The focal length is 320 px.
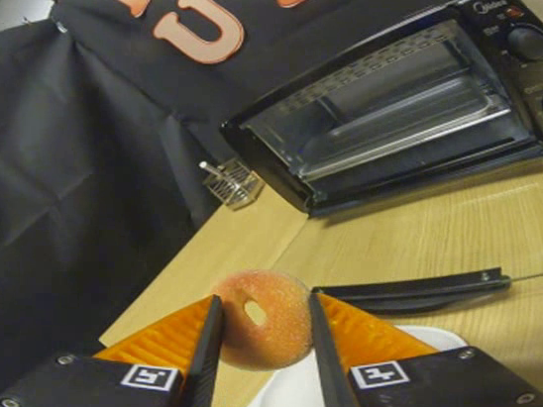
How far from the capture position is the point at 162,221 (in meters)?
1.125

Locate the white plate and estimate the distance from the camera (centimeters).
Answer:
(293, 404), 21.2 centimeters

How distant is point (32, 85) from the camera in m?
0.796

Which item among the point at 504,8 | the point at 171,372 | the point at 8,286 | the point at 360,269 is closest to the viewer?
the point at 171,372

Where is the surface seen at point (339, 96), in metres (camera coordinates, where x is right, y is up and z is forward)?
(0.101, 0.179, 0.446)

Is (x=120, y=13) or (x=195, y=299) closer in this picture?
(x=195, y=299)

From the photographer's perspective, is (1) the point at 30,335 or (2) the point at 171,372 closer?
(2) the point at 171,372

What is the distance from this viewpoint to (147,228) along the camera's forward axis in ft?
3.469

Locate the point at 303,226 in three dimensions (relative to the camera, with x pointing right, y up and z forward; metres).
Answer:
(0.046, -0.038, 0.460)

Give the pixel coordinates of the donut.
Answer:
[264,318]

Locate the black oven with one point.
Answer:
(416, 105)

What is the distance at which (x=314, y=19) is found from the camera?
0.738 metres

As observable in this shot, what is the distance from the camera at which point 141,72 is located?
1097 mm

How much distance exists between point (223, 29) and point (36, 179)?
2.547 feet

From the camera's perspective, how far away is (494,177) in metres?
0.270

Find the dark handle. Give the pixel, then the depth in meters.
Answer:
[416,288], 0.205 meters

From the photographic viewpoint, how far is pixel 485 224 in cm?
24.4

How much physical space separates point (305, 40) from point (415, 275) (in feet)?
2.651

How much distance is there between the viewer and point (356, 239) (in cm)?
35.6

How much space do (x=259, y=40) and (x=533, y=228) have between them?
913 mm

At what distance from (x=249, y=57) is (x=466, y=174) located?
847 mm
